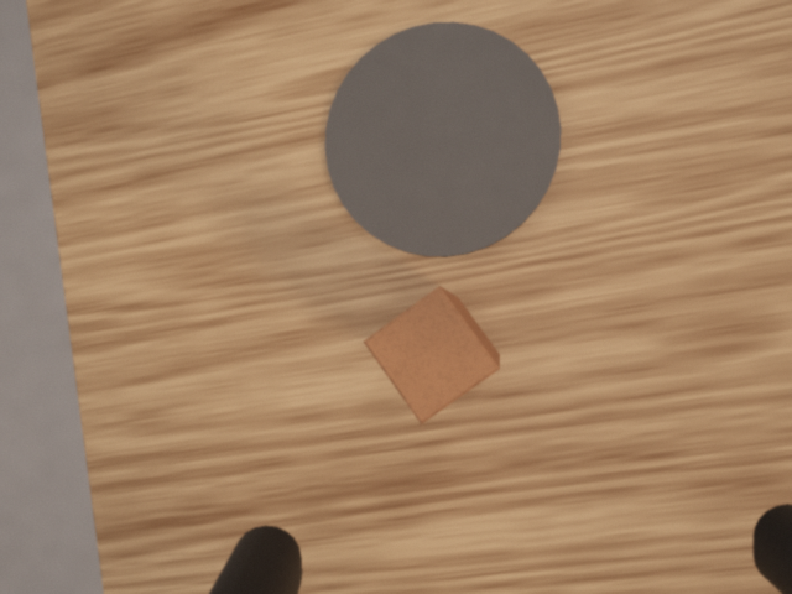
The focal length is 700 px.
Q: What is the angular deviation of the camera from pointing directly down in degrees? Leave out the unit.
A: 9
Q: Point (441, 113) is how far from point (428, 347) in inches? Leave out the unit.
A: 5.2
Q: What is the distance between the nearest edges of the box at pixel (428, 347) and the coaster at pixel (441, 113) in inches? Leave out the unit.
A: 0.7
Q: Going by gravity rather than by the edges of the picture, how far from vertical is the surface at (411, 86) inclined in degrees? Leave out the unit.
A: 90
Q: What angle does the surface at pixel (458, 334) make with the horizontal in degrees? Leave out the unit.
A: 0
